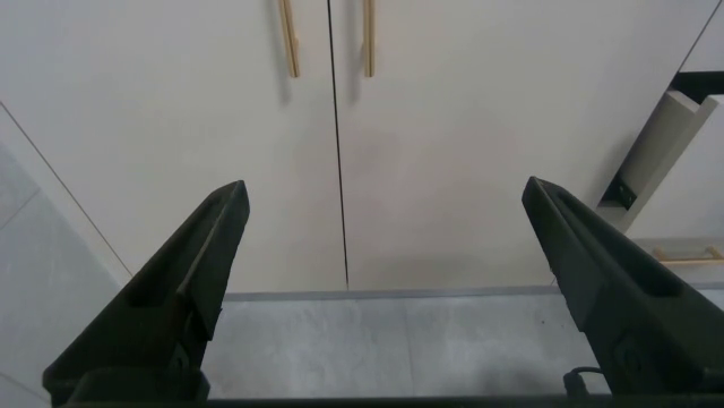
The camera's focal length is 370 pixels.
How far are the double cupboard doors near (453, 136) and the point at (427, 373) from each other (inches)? 18.1 in.
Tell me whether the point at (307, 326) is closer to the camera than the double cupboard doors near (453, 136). No.
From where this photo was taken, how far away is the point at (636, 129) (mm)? 458 mm.
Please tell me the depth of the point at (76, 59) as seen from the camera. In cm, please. 38.0 cm.
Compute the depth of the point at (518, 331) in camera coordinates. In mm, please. 743 mm.
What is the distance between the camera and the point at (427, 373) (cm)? 68.6 cm.
